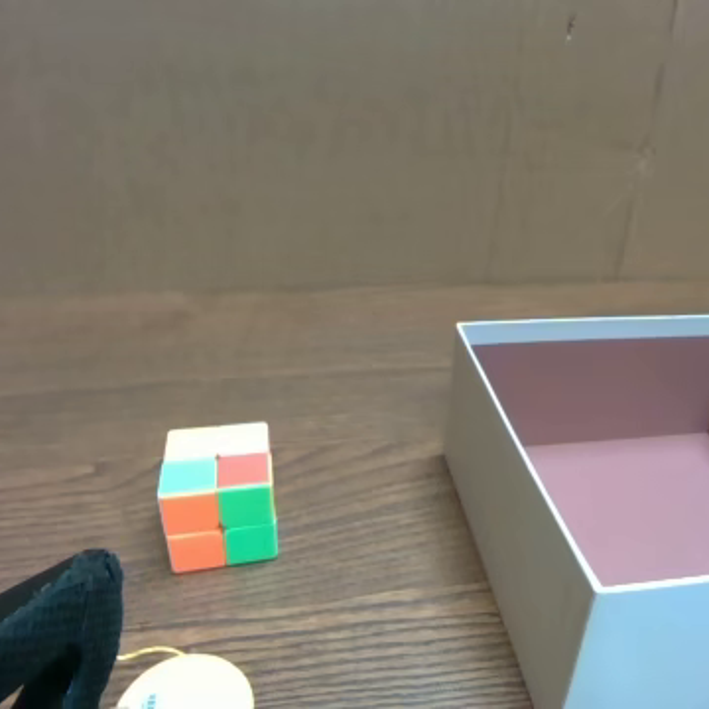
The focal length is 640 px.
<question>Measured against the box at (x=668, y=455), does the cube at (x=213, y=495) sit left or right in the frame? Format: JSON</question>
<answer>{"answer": "left"}</answer>
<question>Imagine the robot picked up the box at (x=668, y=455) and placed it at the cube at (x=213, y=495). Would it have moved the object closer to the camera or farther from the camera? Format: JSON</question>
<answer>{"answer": "closer"}</answer>
